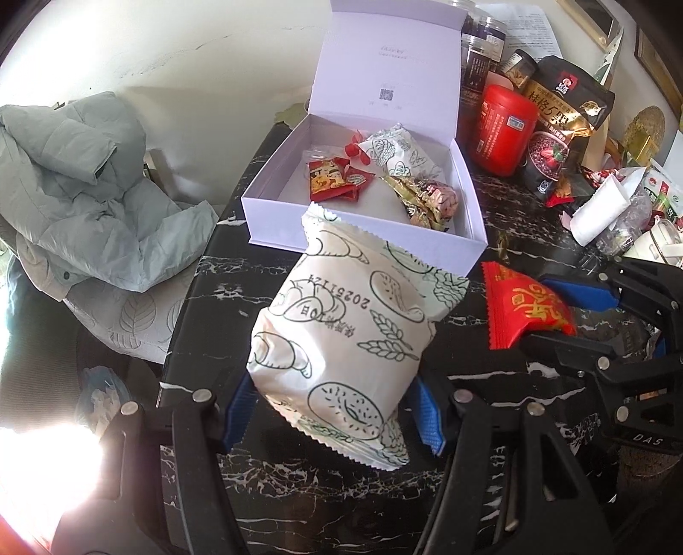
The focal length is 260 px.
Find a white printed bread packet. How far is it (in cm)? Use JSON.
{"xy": [345, 332], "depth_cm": 8.6}
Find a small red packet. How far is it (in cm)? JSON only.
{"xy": [520, 305], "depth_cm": 10.0}
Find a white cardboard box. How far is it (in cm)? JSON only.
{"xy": [387, 62], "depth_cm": 30.0}
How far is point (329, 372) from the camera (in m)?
0.081
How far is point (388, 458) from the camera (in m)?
0.080
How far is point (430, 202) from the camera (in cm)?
24.9
